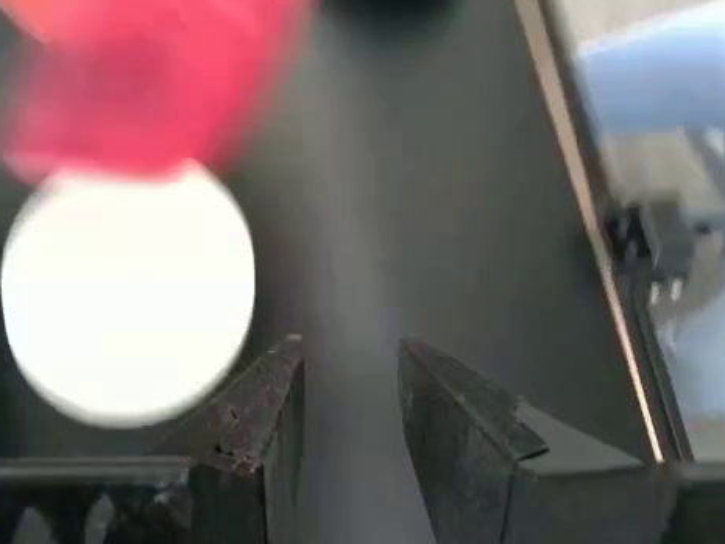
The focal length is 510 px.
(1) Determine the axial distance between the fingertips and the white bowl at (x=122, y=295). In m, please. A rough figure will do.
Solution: 0.19 m
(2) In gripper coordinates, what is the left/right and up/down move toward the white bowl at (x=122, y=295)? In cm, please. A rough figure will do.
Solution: 12 cm to the left, 7 cm down
